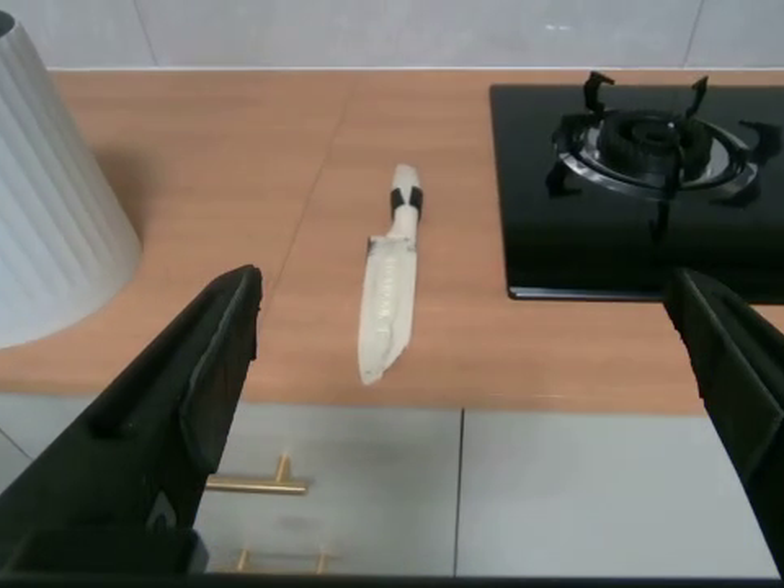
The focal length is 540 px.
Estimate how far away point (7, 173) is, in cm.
33.8
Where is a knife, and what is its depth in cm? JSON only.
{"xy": [387, 302], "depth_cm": 40.4}
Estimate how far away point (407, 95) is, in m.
0.68
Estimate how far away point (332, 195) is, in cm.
52.5
